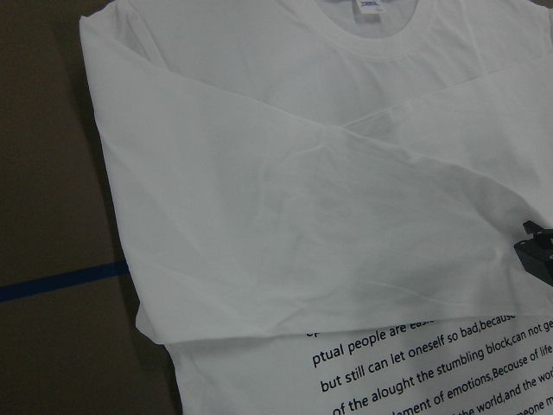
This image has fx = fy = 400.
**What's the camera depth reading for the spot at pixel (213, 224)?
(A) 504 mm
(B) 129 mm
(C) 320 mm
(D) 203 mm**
C

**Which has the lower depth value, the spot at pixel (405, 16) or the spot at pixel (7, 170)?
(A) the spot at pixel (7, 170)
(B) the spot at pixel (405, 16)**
A

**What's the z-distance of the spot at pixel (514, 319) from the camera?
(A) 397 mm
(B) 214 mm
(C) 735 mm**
A

